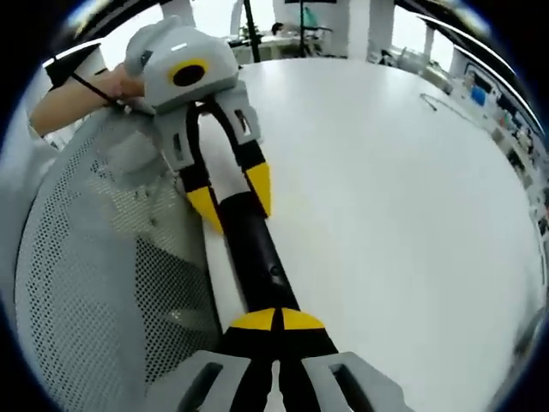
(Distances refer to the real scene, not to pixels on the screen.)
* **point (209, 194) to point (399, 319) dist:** 20.9 cm
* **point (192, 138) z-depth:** 13.7 cm
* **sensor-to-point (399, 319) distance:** 11.7 cm
